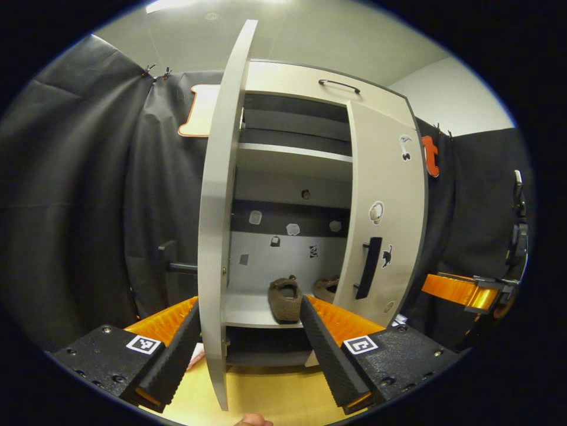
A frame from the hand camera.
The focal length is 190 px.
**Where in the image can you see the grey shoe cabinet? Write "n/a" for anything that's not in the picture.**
(290, 80)

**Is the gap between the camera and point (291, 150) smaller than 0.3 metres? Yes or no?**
No.

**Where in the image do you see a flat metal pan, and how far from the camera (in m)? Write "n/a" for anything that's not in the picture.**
n/a

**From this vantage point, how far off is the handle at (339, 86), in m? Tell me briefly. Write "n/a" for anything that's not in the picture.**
Close to 0.388 metres.

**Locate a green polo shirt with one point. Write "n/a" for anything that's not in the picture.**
n/a

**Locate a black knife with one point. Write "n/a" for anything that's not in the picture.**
n/a

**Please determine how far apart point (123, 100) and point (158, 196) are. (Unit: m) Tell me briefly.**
Roughly 0.496 metres in a straight line.

